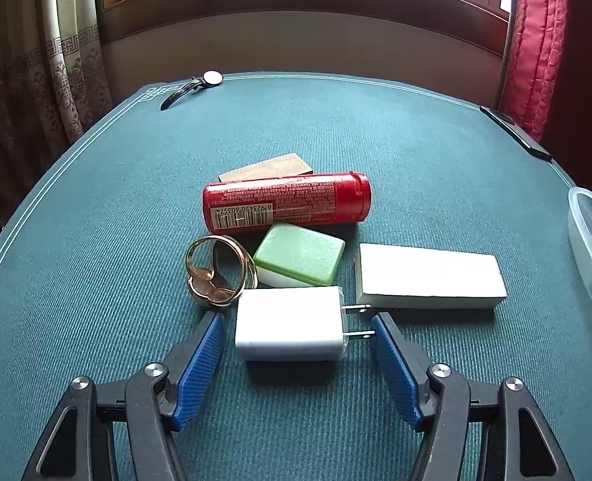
> The white charger at 289,329 is how far from the brown card at 267,167? (in centimetres)
roughly 11.9 centimeters
> What is the depth value of the white charger at 289,329? (in centimetres)
roughly 10.1 centimeters
> whats closer to the camera the brown card at 267,167 or point 312,193
point 312,193
> Which of point 444,175 and point 377,223 is at the front, depth-wise?
point 377,223
> Judging by depth only, is point 89,128 nearer to the viewer than the green table at 74,280? Yes or no?
no
